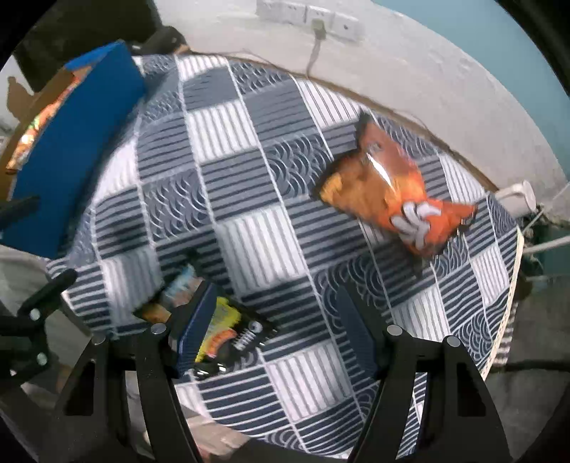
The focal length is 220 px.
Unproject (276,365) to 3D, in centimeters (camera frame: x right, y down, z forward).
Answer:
(0.1, 13.3, 18.8)

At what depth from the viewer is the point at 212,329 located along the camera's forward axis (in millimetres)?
172

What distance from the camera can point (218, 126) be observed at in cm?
23.8

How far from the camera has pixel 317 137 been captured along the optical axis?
0.787 ft

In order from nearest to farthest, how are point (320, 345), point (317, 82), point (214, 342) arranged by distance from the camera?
point (214, 342) < point (320, 345) < point (317, 82)

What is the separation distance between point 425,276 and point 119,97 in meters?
0.482

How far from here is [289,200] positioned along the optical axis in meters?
0.231

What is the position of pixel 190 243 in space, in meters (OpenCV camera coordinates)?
(-0.089, 0.014, 0.217)

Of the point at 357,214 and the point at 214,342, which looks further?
the point at 357,214

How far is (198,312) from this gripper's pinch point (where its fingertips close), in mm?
54

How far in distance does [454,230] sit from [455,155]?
811 mm

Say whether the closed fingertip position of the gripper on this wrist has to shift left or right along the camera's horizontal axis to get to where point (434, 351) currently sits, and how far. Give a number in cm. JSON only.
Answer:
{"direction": "right", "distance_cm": 6.3}

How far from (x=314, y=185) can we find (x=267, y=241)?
0.262 ft

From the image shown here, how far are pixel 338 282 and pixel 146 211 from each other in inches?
8.72

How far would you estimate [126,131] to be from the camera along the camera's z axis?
0.239 meters

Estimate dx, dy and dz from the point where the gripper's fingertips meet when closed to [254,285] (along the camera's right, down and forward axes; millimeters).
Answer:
(-23, 18, 84)

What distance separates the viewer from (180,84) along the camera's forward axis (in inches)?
9.69

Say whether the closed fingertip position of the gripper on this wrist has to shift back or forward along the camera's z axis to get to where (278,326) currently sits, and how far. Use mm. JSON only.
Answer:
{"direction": "forward", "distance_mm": 74}

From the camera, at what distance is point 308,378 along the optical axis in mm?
184

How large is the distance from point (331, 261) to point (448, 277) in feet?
0.541

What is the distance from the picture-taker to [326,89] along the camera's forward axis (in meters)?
0.236

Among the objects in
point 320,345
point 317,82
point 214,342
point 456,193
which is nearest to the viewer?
point 214,342

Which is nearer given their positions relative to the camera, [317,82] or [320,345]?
[320,345]

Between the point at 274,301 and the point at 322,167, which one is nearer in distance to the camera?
the point at 274,301

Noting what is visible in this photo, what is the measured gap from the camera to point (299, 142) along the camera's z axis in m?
0.239

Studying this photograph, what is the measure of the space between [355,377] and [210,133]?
1.056 feet

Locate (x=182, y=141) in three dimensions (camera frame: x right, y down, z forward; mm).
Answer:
(-111, -106, 230)
